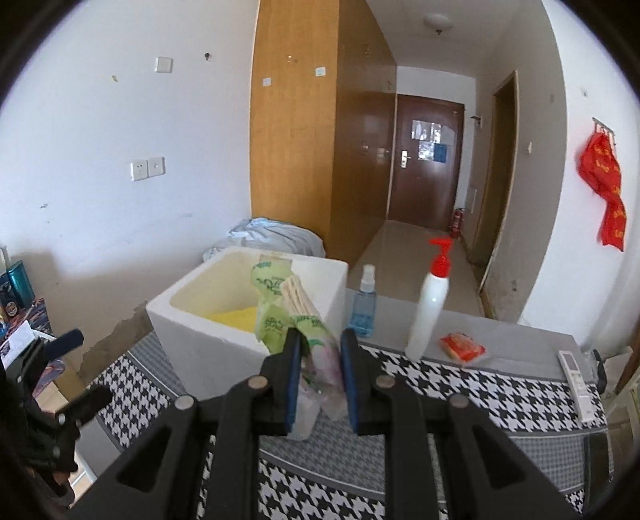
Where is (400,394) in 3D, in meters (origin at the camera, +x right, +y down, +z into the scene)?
(0.025, 0.038, 0.067)

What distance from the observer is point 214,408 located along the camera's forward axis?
0.212 ft

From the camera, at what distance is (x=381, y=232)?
322.7cm

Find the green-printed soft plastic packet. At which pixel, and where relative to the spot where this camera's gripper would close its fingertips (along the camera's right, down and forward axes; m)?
(308, 328), offset (-0.007, -0.010, -0.017)

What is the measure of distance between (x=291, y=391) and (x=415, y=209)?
12.727 feet

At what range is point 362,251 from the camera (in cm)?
252.5

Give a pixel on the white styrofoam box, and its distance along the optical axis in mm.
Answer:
[224,344], 181 mm

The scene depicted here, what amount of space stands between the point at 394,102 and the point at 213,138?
2907mm

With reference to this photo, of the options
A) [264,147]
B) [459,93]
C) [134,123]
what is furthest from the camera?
[459,93]

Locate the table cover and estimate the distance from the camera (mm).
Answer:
[480, 396], 286 mm

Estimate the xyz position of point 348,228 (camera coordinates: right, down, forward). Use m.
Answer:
(0.218, -0.341, 1.873)

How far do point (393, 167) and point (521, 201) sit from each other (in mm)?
2434

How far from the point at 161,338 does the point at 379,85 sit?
2.636m

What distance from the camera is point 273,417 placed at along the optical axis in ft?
0.207

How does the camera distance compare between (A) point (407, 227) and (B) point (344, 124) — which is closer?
(B) point (344, 124)

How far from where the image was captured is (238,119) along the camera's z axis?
4.072 feet

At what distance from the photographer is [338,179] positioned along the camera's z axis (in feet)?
4.694

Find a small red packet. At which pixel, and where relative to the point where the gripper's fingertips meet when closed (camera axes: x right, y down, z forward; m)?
(464, 347), offset (0.247, 0.093, 0.226)

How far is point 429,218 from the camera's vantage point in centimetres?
348.2

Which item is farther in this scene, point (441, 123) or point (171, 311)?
point (441, 123)

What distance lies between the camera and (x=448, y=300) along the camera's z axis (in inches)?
72.71

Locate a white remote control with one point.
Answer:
(576, 384)

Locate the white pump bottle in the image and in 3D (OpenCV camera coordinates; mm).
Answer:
[430,312], at (156, 57, 320)
